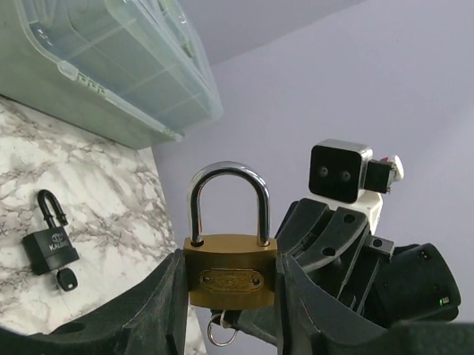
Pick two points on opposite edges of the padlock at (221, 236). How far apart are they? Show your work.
Physical span ≈ 3.0 cm
Edges: (190, 236), (268, 236)
Span in the image = 268 - 190 = 78 px
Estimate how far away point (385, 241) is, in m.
0.23
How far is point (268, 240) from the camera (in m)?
0.14
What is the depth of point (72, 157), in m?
0.54
